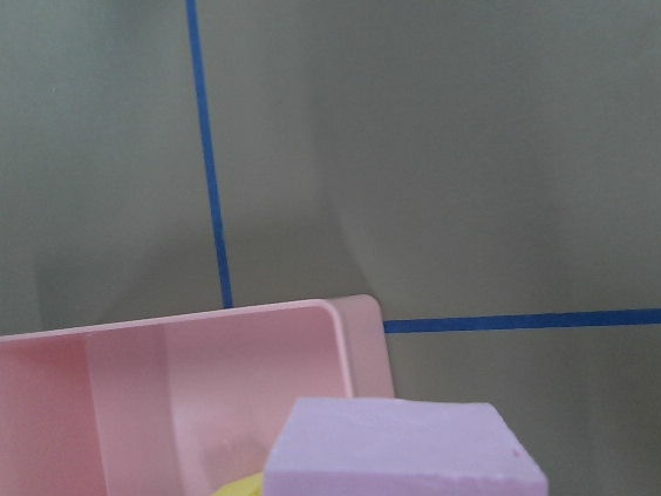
In the actual world, the spot at pixel <530, 76> is how far from the spot at pixel <552, 131>? No need to be exact.
Answer:
4cm
Guess how far the spot at pixel <537, 284> is from the lens. No need to be exact.
Answer:
37cm
So how far away from us is the spot at pixel <411, 177> in this picture? No need to be exact.
Answer:
40cm
Report the depth value at the spot at pixel <552, 131>. No need to be exact.
Answer:
36cm
Is the gap between the camera and the spot at pixel <387, 335> smaller than 80cm?
Answer:
Yes
